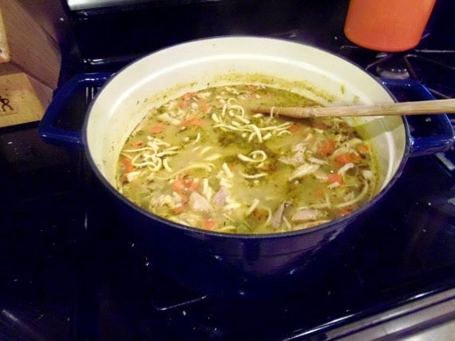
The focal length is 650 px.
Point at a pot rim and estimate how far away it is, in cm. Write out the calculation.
Location: (226, 234)
Opposite edges: (82, 140), (403, 167)
Span in pixels = √((403 - 82)² + (167 - 140)²) = 322 px
Physical span ≈ 23.3 cm
Distance from the camera = focal length · physical span / span in pixels = 650 · 23.3 / 322 = 47.0 cm
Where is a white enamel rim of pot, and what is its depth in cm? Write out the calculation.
Location: (234, 70)
Opposite edges: (95, 99), (392, 99)
Span in pixels = 392 - 95 = 297 px
Physical span ≈ 29.1 cm
Distance from the camera = focal length · physical span / span in pixels = 650 · 29.1 / 297 = 63.7 cm
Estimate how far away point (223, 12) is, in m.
0.703
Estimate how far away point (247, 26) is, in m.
0.731
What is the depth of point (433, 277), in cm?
54.5
